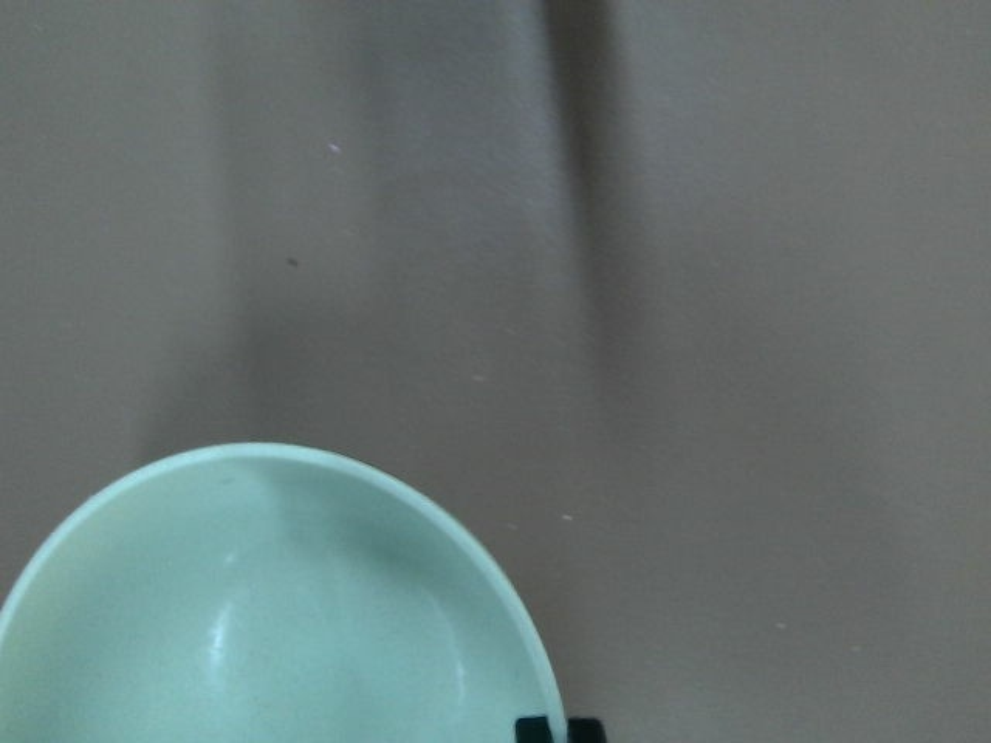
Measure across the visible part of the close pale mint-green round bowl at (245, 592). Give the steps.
Actual size: about 13.3 cm
Edges: (11, 593), (514, 593)
Size in pixels = 514 - 11 = 503 px
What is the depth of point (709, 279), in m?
0.241
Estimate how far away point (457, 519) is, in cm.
23.7
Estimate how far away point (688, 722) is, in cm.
22.7
